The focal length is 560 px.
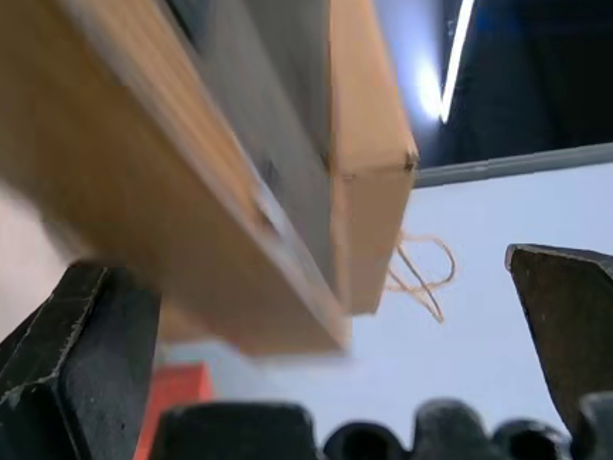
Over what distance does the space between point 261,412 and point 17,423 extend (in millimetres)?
27

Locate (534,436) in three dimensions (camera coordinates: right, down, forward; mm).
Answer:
(23, 21, 55)

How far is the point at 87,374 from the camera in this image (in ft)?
0.214

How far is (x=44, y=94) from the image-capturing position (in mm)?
67

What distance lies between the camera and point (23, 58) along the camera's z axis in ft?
0.209

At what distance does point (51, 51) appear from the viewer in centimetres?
6.3

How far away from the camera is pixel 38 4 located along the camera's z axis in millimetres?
58

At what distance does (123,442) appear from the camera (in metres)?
0.076

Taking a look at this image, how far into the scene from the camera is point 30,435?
5.9 centimetres

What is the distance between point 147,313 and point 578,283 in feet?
0.215

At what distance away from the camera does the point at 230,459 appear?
0.047 metres

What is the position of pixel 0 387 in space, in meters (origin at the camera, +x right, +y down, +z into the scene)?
(-0.033, 0.017, 0.060)

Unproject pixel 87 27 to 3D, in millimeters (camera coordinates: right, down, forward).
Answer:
(-24, -22, 61)

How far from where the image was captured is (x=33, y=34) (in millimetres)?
61
